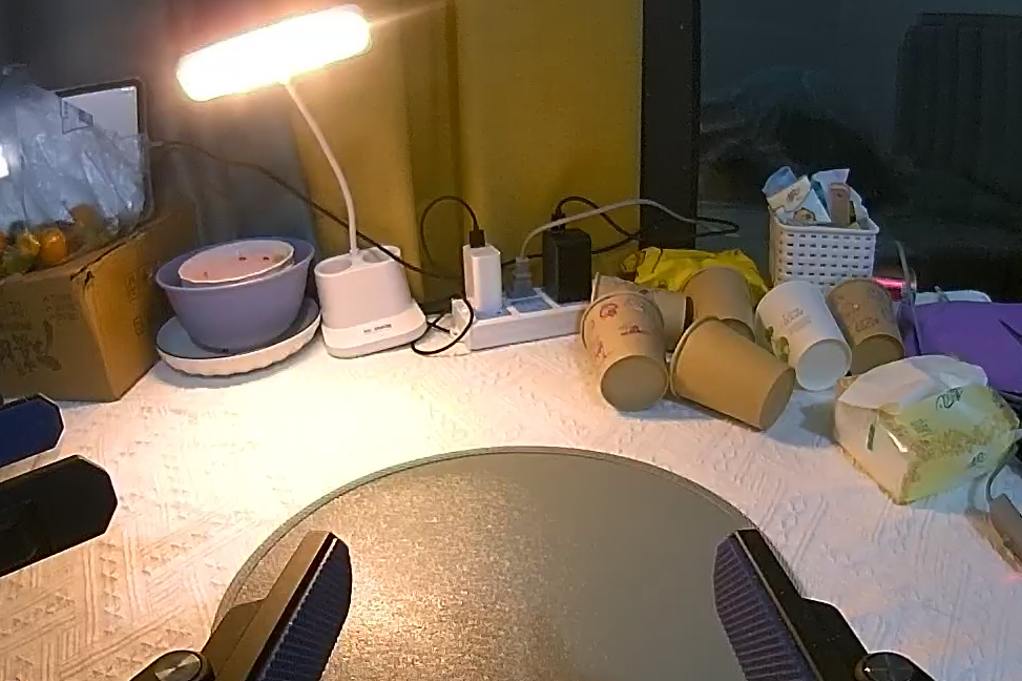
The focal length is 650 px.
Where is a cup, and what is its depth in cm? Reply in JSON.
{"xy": [718, 369], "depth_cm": 46.5}
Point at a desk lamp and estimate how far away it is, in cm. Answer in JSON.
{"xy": [369, 308], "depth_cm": 63.1}
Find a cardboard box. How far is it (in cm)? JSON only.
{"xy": [70, 331], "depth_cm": 47.5}
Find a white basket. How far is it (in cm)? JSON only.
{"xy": [830, 255], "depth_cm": 55.3}
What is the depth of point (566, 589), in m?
0.33
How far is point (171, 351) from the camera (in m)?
0.56
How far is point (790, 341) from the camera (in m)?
0.51
